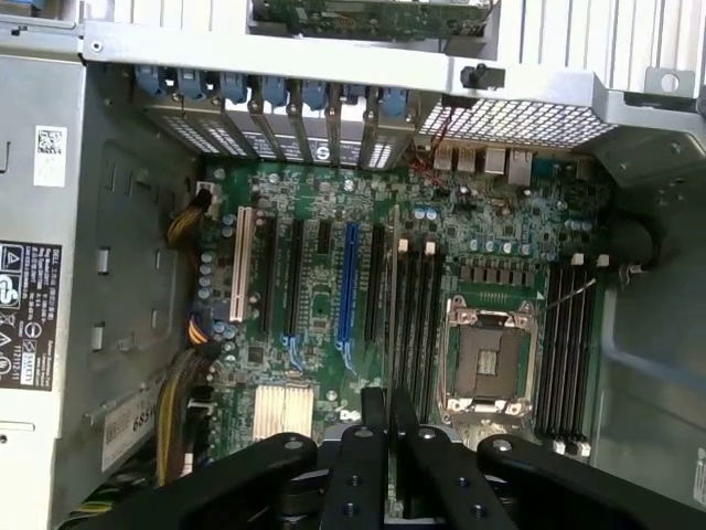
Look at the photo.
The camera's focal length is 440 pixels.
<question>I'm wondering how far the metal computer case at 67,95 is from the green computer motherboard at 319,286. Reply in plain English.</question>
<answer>20.3 cm</answer>
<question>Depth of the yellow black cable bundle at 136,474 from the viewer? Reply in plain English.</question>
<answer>The yellow black cable bundle at 136,474 sits about 28.1 cm away.</answer>
